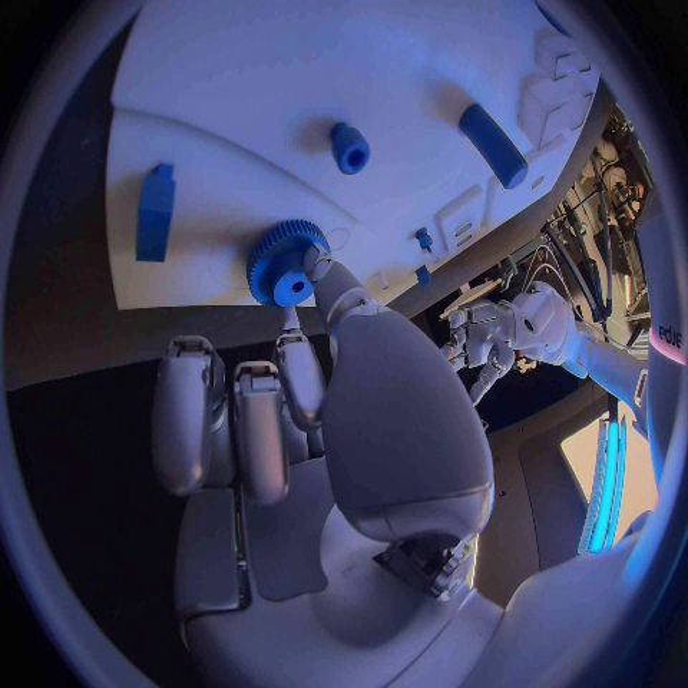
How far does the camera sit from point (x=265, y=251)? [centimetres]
~10.9 centimeters.
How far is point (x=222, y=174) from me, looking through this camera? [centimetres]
~6.7 centimeters.
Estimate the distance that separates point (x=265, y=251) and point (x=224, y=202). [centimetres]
~3.5 centimeters.
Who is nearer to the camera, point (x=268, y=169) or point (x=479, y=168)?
Point (x=268, y=169).
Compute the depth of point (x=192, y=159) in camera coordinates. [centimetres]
~5.4 centimeters.
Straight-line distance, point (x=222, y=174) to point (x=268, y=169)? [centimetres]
~2.2 centimeters.
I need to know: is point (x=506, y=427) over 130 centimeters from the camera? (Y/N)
Y.
